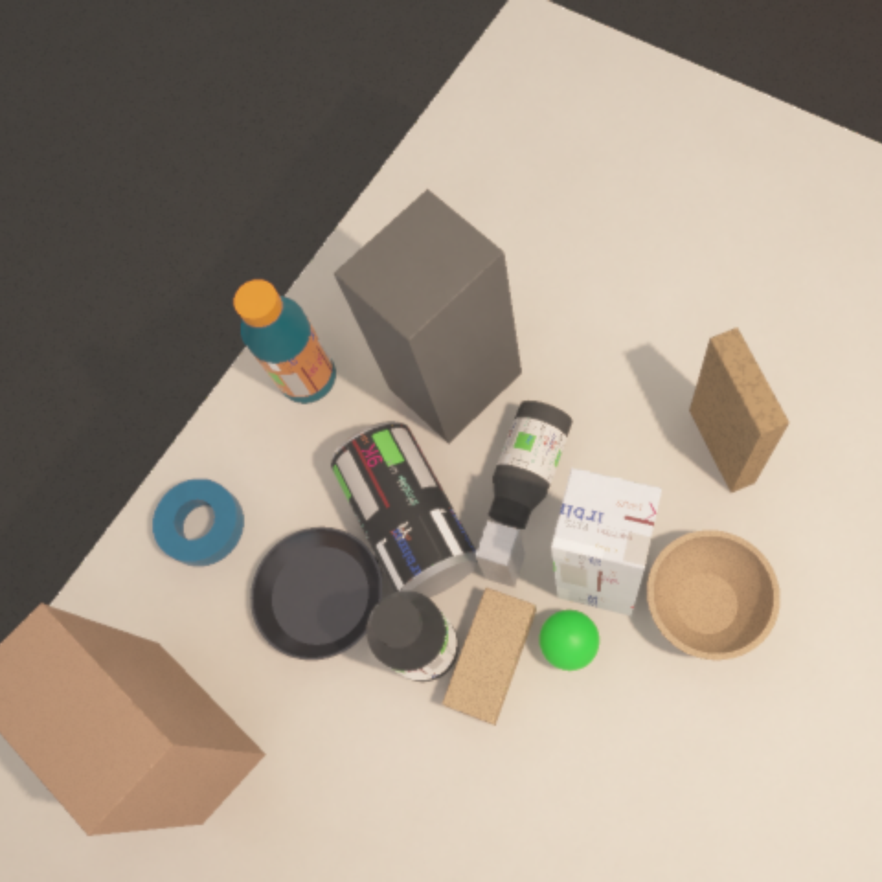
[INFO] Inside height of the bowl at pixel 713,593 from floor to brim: 3.8 centimeters
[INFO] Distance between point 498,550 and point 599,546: 11.0 centimeters
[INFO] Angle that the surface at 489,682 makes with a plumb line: 90 deg
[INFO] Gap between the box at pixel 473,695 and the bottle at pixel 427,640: 0.6 centimeters
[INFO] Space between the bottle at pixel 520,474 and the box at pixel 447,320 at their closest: 2.5 centimeters
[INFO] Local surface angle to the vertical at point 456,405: 0 deg
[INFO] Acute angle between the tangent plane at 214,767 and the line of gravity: 0 deg
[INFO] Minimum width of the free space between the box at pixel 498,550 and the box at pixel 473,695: 0.9 centimeters
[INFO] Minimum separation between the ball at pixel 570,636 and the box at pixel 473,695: 1.0 centimeters
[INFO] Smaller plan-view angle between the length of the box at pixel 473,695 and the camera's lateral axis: 68 deg
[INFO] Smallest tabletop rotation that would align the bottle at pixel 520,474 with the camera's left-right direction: 69 deg
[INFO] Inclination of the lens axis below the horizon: 69 deg
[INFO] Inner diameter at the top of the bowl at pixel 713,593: 8.1 centimeters
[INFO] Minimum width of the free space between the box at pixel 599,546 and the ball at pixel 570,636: 0.9 centimeters
